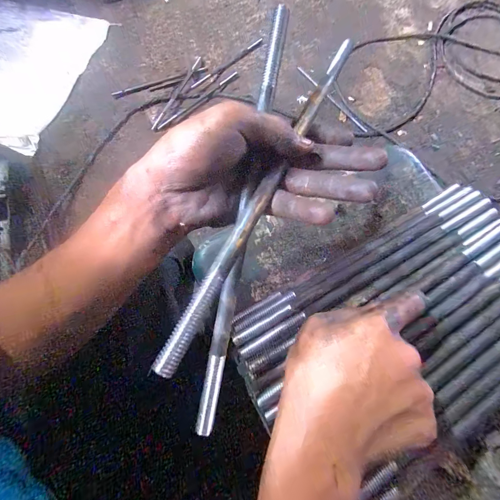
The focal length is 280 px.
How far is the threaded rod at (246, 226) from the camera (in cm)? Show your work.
Edges: (353, 45), (159, 377)
Actual size ≈ 27.5 cm
Size in pixels = √((353 - 159)² + (377 - 45)²) = 385 px
Depth = focal length · actual size / size in pixels = 280 · 27.5 / 385 = 20.0 cm
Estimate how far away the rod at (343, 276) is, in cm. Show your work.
Edges: (234, 348), (485, 198)
Actual size ≈ 28.7 cm
Size in pixels = √((485 - 234)² + (348 - 198)²) = 292 px
Depth = focal length · actual size / size in pixels = 280 · 28.7 / 292 = 27.5 cm
